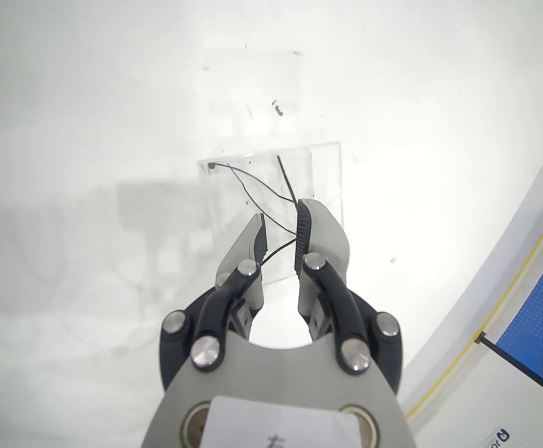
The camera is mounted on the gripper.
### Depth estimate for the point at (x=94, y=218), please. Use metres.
0.135 m

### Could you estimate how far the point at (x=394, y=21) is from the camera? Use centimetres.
15.9 cm

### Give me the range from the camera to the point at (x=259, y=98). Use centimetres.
14.6 cm

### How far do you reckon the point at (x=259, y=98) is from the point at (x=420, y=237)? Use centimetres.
23.5 cm

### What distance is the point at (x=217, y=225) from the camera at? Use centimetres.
16.3 cm

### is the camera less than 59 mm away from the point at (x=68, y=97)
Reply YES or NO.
NO

